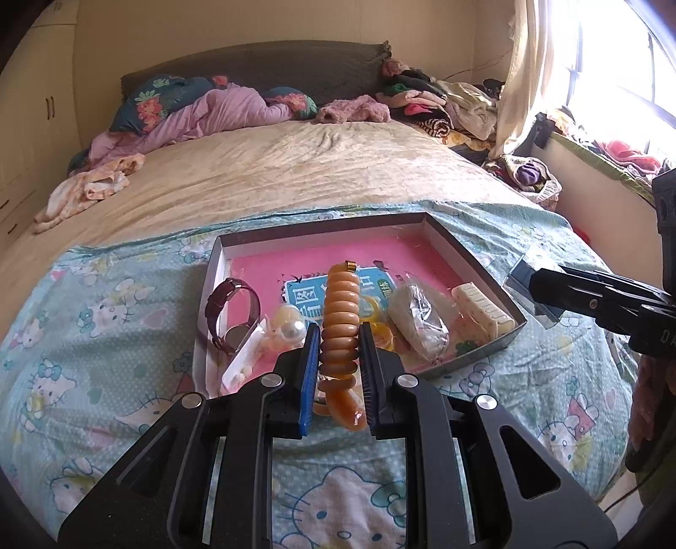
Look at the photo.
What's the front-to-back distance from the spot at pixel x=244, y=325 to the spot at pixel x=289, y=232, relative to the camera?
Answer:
The spot at pixel x=289, y=232 is 0.098 metres farther back.
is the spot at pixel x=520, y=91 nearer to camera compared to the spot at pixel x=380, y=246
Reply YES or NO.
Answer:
NO
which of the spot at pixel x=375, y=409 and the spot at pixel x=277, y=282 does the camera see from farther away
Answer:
Looks like the spot at pixel x=277, y=282.
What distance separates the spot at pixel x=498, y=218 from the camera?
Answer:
Close to 0.459 metres.
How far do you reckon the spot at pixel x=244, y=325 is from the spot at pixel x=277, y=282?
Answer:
About 0.074 metres.
